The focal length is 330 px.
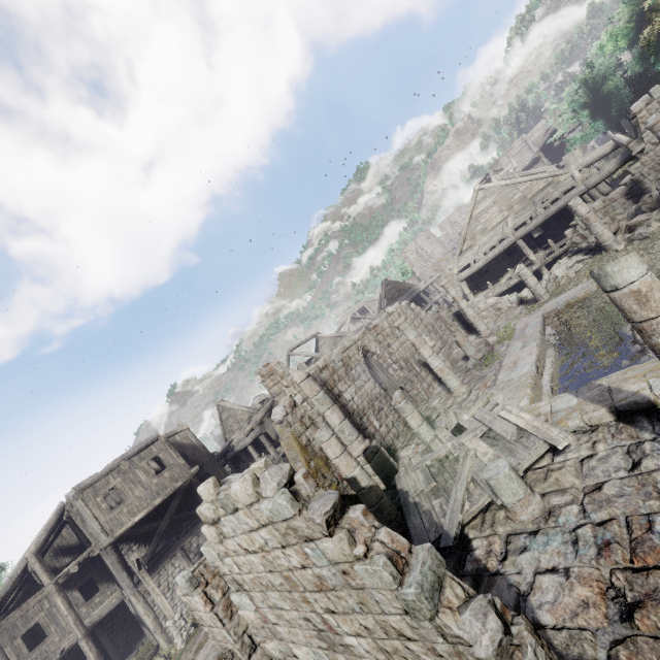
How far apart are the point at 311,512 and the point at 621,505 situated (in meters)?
4.83

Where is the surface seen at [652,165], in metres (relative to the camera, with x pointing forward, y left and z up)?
(15.05, -14.69, 7.50)

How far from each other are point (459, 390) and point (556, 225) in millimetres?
15154

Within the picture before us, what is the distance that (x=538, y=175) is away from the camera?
20.8 m

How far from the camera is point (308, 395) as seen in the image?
462 inches

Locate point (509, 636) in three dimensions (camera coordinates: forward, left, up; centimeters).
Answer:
(368, -200, -342)

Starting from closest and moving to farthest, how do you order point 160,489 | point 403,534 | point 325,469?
point 403,534, point 325,469, point 160,489

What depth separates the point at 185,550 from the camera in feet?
61.6

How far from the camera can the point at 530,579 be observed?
5.15 meters

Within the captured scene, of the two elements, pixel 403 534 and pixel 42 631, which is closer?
pixel 403 534

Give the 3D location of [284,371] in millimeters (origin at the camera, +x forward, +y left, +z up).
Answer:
(11703, 1627, -1481)

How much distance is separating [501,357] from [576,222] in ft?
29.9

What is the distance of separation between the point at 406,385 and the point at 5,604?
23781 millimetres

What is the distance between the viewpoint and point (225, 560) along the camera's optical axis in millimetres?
6680

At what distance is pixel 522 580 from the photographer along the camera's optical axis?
5.23m

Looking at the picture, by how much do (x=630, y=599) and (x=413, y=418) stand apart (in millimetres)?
7123

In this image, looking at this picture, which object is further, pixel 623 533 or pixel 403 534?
pixel 403 534

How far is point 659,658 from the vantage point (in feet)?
11.4

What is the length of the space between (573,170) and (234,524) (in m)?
25.0

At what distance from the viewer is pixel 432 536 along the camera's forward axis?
7.06 metres

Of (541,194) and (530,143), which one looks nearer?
(541,194)

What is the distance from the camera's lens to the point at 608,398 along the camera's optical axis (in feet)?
22.9

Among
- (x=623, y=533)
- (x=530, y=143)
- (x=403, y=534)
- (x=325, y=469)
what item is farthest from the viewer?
(x=530, y=143)
